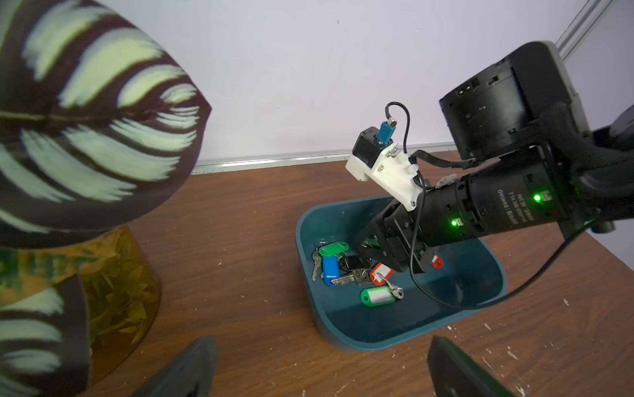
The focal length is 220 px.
camera frame (x right, y down, z forward): where is the green-tagged key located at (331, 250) relative to the fingertip point, in m?
=> (0.019, -0.002, 0.219)
